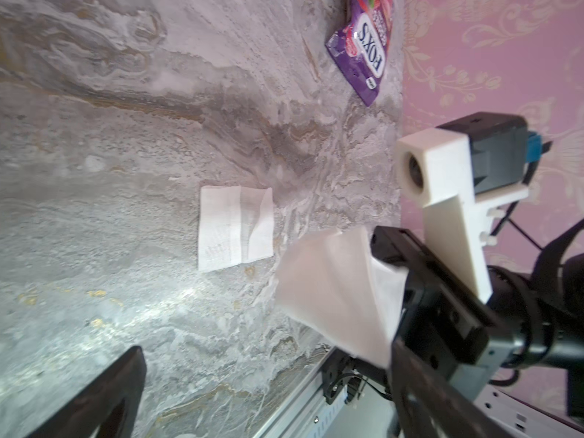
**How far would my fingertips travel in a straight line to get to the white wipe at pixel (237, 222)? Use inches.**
Estimated at 6.2 inches.

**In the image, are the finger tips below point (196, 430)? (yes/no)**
No.

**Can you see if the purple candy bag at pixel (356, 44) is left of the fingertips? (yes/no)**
No

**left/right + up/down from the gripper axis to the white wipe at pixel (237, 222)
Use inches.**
Move the gripper 1.2 inches left and 1.0 inches down.

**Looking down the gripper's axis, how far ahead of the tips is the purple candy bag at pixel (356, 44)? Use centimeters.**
Estimated 32.4 centimeters.

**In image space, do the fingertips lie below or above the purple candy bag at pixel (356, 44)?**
The fingertips appear below the purple candy bag at pixel (356, 44) in the picture.

